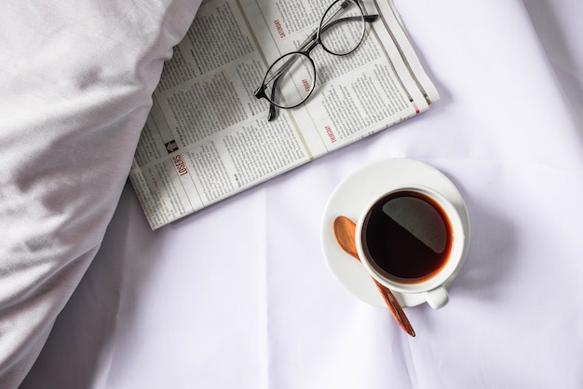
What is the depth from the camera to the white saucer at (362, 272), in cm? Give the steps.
Edges: (402, 158), (402, 307)
Actual size across the line of sight ≈ 15.6 cm
Apparent size = 307 - 158 = 149 px
Focal length ≈ 520 px
Depth = focal length * actual size / apparent size = 520 * 15.6 / 149 = 54.4 cm
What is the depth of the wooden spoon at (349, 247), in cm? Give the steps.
Edges: (342, 215), (409, 335)
Actual size across the line of sight ≈ 14.3 cm
Apparent size = sqrt((409 - 342)^2 + (335 - 215)^2) = 137 px
Depth = focal length * actual size / apparent size = 520 * 14.3 / 137 = 54.3 cm
